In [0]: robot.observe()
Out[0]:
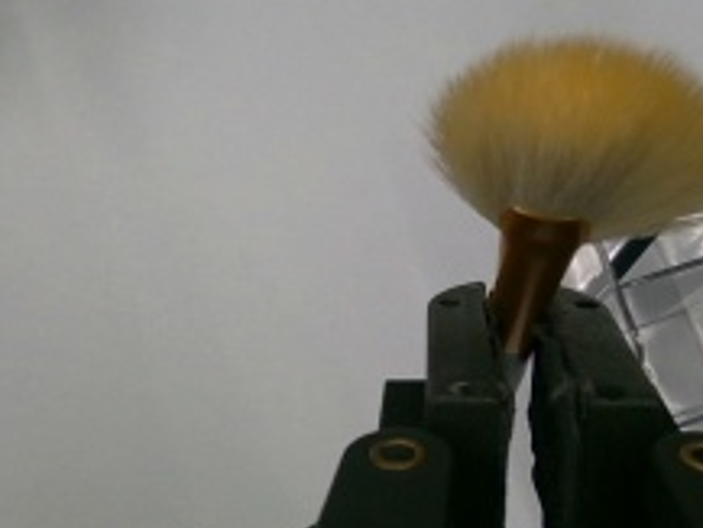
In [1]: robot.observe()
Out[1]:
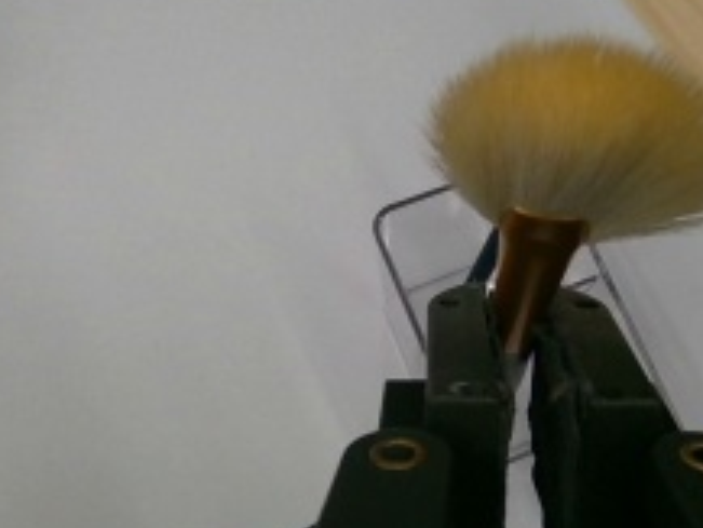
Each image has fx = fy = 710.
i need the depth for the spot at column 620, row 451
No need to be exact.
72 mm
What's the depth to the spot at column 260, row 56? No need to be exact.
354 mm
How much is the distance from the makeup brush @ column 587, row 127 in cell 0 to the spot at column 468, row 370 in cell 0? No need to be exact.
32 mm
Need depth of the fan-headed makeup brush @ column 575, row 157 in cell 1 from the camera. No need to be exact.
83 mm
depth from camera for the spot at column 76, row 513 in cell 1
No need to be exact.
296 mm
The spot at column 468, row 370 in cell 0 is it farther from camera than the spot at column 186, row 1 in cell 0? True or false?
false
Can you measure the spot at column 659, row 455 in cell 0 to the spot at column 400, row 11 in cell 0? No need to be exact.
300 mm
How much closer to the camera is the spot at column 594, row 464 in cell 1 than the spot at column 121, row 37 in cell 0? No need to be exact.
274 mm
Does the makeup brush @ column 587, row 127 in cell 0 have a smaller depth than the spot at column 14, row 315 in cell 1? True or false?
true
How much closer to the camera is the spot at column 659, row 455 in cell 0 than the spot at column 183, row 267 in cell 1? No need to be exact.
257 mm
